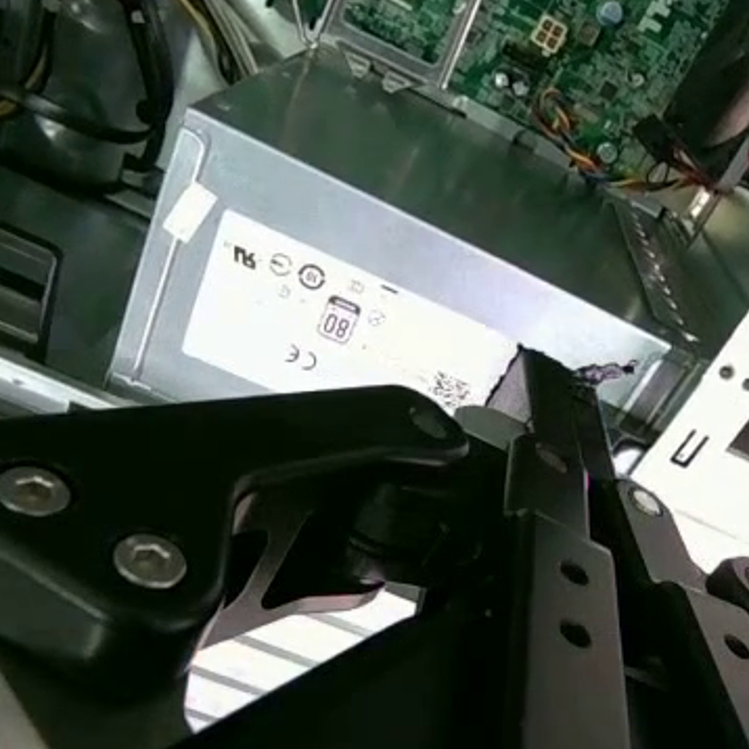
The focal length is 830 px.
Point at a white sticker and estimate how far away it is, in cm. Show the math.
Pixel: (195, 201)
Opposite edges: (173, 235), (204, 189)
Apparent size = √((204 − 173)² + (235 − 189)²) = 55 px
Real size ≈ 1.4 cm
Distance from the camera = focal length × real size ÷ apparent size = 830 × 1.4 ÷ 55 = 21.1 cm
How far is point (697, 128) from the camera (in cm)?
23.9
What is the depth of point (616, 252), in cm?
26.6
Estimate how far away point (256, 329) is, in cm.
21.6
